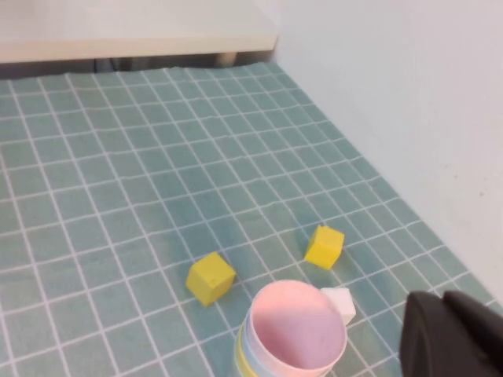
the yellow cube seen at x=210, y=278 measured width - 1.8 inches.
less depth (the pink cup seen at x=295, y=329 vs the white cube seen at x=339, y=296) - The pink cup.
the yellow cube seen at x=210, y=278 observed depth - 18.5 inches.
